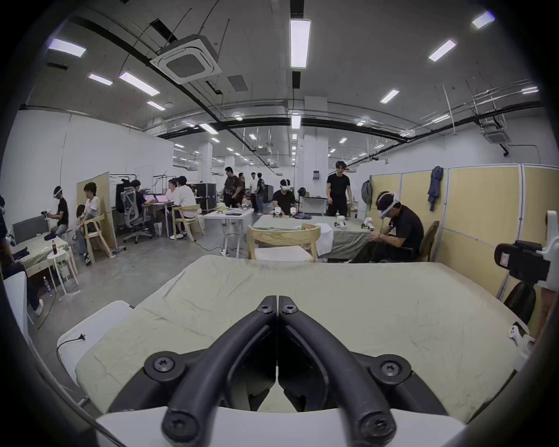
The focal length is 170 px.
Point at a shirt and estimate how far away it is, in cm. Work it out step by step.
Position in the image: (338, 184)
Opposite edges: (336, 198), (339, 176)
Size in pixels = √((339 - 336)² + (198 - 176)²) = 22 px
True size ≈ 43.6 cm
Depth = focal length × true size / size in pixels = 170 × 43.6 / 22 = 336.9 cm
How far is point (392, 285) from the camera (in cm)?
76.0
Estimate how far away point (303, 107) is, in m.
6.076
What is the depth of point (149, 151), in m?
4.096
